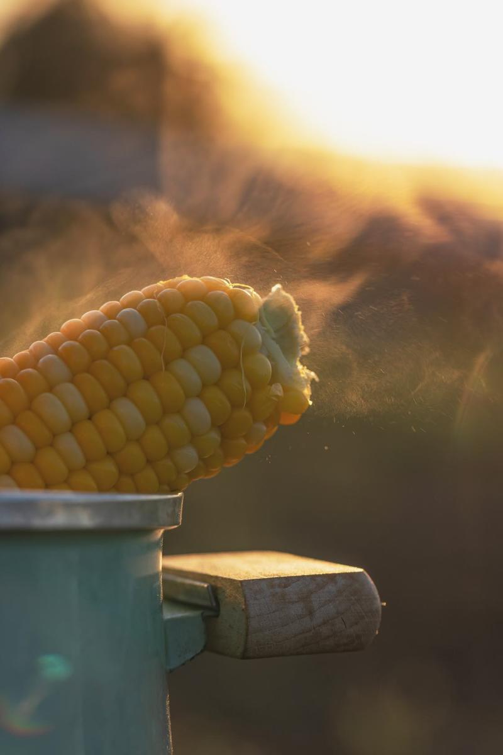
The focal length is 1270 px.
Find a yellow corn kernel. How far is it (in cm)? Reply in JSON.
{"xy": [146, 400], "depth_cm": 29.3}
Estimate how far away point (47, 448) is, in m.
0.285
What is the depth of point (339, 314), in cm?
35.7
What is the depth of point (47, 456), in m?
0.284
